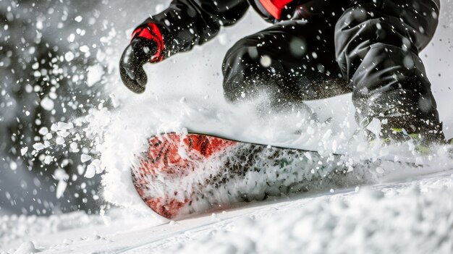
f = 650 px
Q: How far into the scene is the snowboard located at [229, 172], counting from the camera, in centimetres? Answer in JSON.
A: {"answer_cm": 213.7}
